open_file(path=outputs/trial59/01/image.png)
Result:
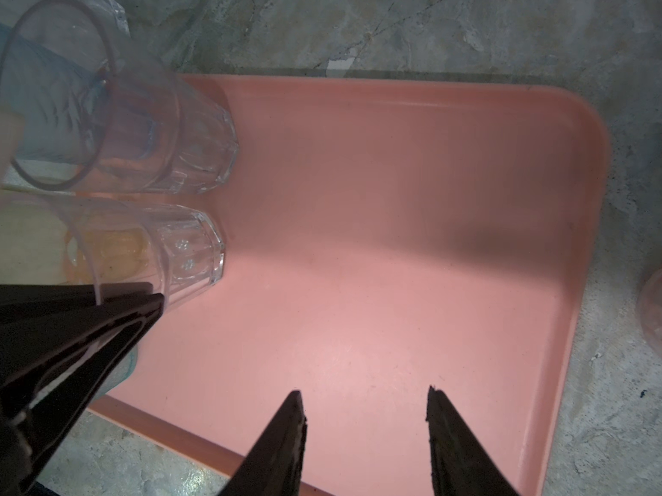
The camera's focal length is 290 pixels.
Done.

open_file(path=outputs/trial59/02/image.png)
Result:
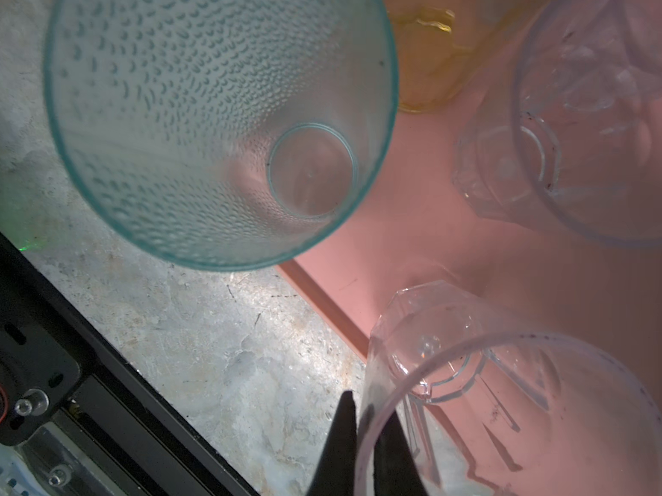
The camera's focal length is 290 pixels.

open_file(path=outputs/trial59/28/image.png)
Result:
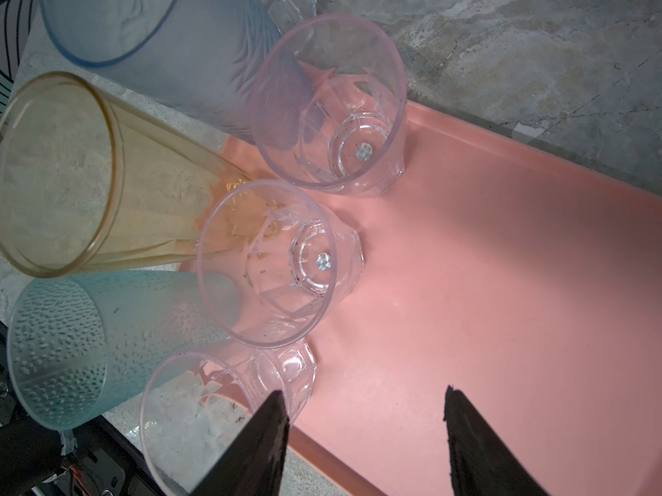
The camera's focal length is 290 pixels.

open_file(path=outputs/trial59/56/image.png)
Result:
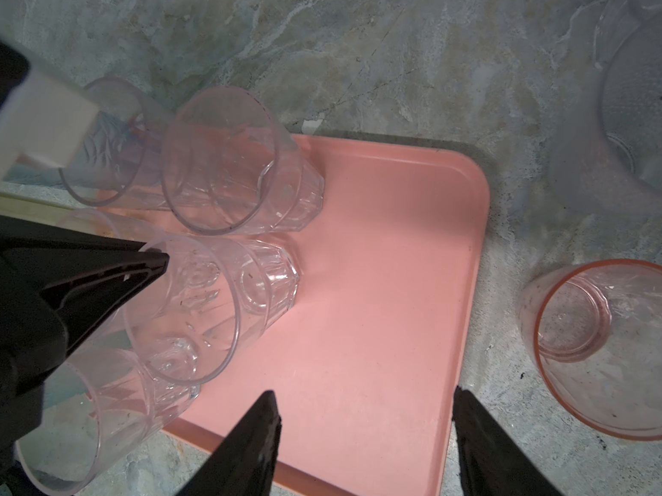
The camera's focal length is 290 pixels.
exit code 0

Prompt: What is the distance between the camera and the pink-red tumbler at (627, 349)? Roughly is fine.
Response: 0.16 m.

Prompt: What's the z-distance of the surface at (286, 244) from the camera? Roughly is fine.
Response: 0.26 m.

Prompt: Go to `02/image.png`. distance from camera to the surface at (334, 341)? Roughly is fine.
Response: 0.19 m.

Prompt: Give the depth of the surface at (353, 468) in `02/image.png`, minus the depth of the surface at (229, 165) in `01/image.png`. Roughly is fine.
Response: -0.15 m.

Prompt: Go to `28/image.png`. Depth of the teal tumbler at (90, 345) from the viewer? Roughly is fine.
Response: 0.16 m.

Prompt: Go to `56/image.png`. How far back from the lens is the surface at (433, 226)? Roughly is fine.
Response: 0.22 m.

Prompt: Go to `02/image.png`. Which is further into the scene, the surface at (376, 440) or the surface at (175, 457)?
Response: The surface at (175, 457).

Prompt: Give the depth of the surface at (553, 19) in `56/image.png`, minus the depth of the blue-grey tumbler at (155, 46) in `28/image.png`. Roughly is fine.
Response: 0.07 m.

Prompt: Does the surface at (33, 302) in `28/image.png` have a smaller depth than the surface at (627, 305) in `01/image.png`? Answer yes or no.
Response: No.

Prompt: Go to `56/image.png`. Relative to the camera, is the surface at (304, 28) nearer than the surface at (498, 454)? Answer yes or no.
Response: No.

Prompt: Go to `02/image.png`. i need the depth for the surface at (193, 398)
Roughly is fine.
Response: 0.20 m.

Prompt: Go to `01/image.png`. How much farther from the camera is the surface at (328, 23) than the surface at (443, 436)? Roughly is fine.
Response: 0.12 m.

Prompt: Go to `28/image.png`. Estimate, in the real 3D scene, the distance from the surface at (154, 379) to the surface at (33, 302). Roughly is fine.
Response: 0.07 m.

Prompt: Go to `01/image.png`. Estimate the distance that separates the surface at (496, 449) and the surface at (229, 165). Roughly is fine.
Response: 0.25 m.

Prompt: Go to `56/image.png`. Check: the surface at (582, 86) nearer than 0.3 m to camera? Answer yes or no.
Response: Yes.

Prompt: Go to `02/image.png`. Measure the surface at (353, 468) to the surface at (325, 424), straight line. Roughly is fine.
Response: 0.14 m.

